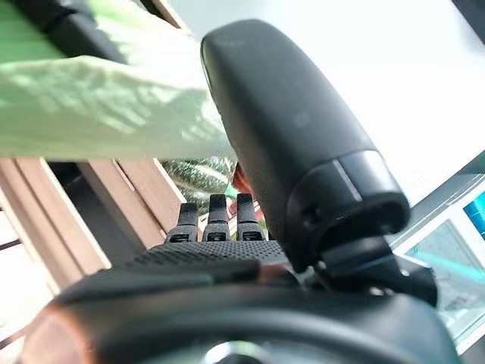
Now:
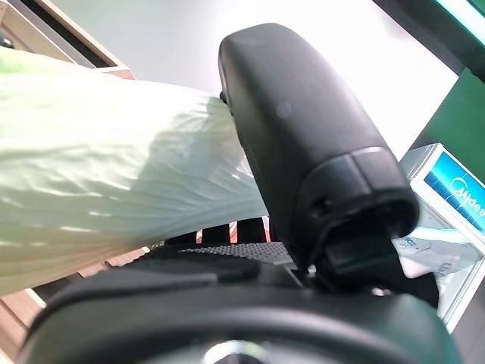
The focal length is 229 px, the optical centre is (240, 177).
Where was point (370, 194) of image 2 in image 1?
on the gripper
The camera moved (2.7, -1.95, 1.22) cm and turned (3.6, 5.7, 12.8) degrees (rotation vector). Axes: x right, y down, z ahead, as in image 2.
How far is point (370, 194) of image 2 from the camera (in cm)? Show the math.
In image 1: it moves with the camera, so can't triangulate
Depth by eye: about 4.7 cm
